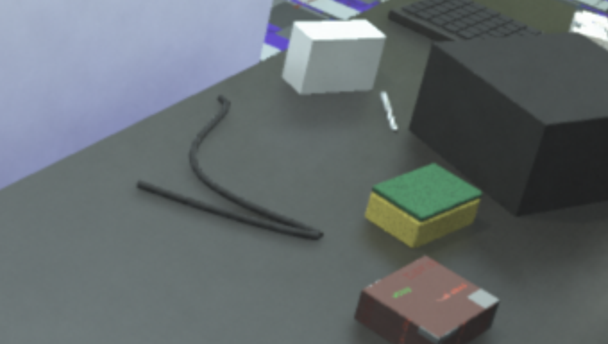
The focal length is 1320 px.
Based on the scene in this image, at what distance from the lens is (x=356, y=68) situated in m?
1.333

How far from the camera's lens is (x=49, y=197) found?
3.442 ft

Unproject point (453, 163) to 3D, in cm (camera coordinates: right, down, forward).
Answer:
(14.0, -0.8, 124.5)

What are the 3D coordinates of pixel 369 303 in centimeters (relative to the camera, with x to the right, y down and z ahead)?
(4.8, 9.7, 97.8)

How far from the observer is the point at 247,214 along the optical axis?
109.2 centimetres

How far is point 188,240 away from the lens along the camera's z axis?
1.038m

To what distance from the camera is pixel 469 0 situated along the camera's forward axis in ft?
5.256

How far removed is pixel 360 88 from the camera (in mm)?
1349

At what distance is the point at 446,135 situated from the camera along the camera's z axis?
1.248m

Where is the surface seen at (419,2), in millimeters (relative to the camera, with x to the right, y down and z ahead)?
(136, -199, 1561)

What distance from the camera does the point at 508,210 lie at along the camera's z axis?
1190 mm

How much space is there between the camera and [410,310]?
96.8cm
